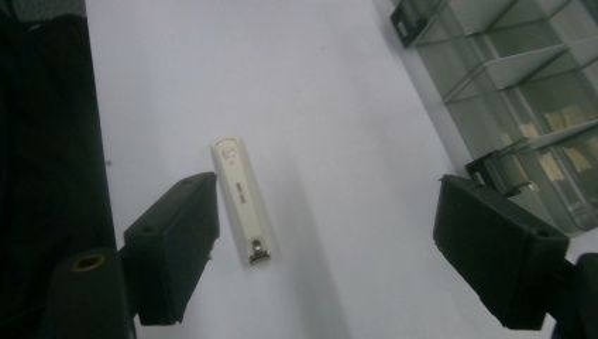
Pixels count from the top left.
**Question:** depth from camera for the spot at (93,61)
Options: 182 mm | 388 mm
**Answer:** 182 mm

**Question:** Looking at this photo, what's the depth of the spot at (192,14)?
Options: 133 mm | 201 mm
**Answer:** 201 mm

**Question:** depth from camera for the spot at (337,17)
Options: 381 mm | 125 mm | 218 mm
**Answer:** 218 mm

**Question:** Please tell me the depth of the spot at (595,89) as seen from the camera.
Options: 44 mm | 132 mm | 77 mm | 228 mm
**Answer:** 228 mm

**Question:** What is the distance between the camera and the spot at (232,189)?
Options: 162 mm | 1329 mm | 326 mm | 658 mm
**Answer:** 162 mm

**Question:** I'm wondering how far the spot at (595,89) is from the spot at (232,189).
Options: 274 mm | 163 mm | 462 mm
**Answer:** 274 mm

